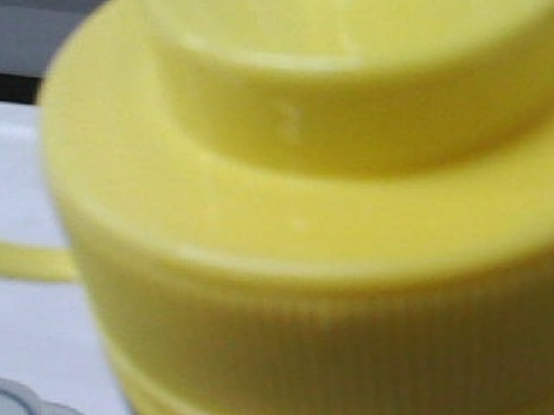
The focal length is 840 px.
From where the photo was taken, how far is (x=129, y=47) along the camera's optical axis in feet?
0.260

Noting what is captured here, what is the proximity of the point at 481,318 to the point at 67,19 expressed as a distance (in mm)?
340

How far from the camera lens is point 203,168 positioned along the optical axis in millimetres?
65

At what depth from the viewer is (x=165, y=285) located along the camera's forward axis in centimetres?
6.2

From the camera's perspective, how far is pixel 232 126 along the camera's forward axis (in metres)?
0.064

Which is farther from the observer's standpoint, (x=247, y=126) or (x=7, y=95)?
(x=7, y=95)

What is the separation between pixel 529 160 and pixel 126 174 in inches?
1.20

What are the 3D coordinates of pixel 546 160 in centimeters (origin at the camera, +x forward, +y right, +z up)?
(6.1, 2.0, 0.4)

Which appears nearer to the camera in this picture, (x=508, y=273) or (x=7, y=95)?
(x=508, y=273)

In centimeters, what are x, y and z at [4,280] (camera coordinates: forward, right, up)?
(31.0, -9.5, -2.6)

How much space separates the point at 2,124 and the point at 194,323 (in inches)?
13.83

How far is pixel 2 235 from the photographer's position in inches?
13.00

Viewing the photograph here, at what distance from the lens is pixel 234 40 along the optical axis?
0.205 ft

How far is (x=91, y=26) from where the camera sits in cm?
8.5

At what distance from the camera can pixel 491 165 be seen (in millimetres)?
61

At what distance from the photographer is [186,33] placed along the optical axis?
65 mm

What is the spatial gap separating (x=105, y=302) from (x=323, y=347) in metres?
0.020

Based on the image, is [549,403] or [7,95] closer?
[549,403]

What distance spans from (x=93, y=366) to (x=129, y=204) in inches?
8.53

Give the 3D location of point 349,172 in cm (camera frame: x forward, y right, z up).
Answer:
(6.1, 0.5, 0.3)

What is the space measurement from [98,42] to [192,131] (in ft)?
0.066
